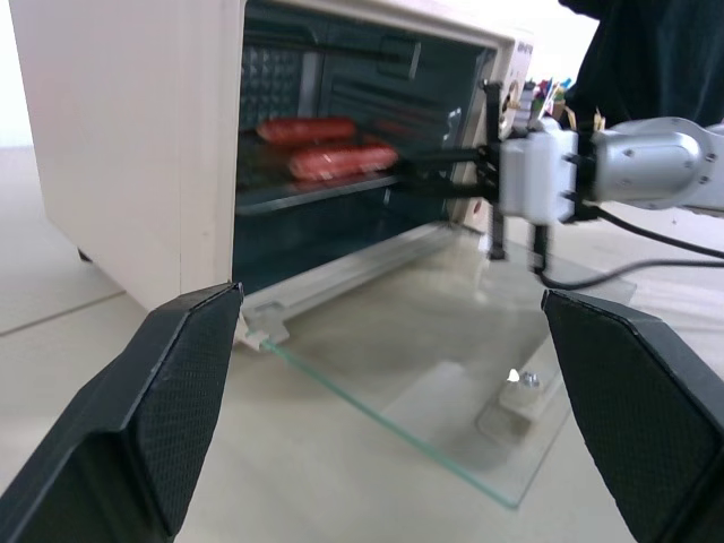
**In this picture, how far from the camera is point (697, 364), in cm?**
Point (697, 364) has a depth from the camera of 6.5cm.

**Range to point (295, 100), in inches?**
The estimated depth of point (295, 100) from the camera is 16.0in.

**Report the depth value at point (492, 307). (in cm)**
The distance between the lens and point (492, 307) is 32.7cm.

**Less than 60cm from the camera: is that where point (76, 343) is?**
yep

